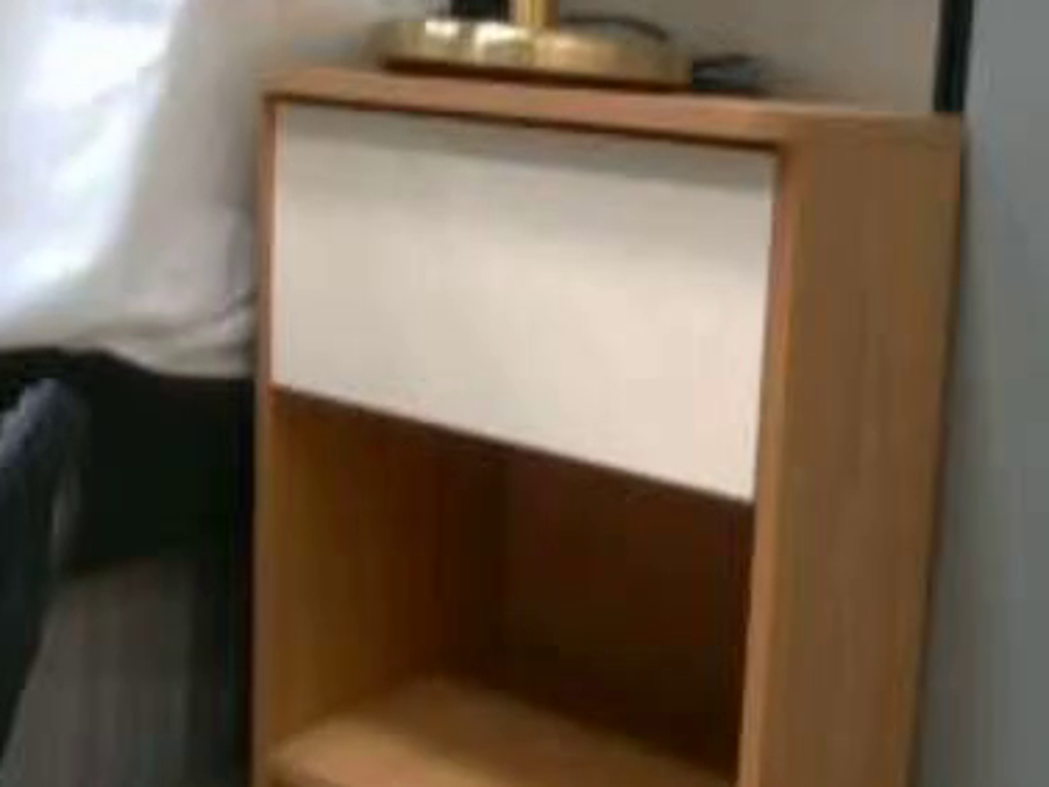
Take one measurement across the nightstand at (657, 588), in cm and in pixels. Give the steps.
Real size ≈ 47.5 cm
Endpoints: (257, 557), (925, 609)
Apparent size = √((925 − 257)² + (609 − 557)²) = 670 px
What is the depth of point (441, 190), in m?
0.805
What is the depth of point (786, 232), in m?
0.697
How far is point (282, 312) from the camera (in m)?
0.887
